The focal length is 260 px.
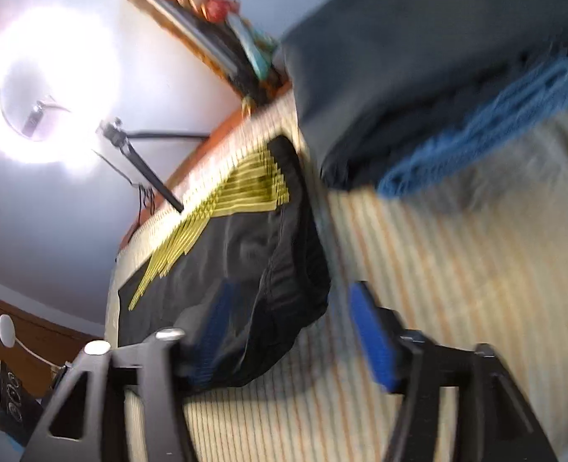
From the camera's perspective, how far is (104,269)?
0.797 m

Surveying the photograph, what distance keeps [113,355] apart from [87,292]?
1.253 metres

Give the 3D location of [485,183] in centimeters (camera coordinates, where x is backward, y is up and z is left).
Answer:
(-12.9, 2.9, -12.6)

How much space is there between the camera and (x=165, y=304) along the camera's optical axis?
301mm

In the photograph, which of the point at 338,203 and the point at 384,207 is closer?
the point at 384,207

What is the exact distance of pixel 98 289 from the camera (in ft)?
3.061

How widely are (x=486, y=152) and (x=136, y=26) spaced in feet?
1.499

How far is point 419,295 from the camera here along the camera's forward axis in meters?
0.137

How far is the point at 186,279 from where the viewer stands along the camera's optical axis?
0.285 m

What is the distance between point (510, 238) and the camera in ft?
0.357

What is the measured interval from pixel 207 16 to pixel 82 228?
67.0 cm

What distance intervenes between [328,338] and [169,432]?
0.138 m

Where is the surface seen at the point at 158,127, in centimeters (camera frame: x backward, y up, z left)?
(-42.4, 19.0, 23.3)

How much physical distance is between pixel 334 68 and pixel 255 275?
0.535 feet

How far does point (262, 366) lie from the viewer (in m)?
0.171

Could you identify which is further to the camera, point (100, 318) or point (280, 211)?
point (100, 318)

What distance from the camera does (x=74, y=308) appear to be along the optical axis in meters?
1.100

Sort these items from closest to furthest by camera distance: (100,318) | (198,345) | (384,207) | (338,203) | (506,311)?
(198,345) → (506,311) → (384,207) → (338,203) → (100,318)

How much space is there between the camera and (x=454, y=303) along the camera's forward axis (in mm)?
121

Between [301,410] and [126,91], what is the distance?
0.498m

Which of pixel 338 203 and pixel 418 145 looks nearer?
pixel 418 145

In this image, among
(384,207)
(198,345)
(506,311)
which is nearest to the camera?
(198,345)

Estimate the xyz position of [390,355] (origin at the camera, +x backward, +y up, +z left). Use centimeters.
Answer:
(-6.6, -3.6, -3.1)
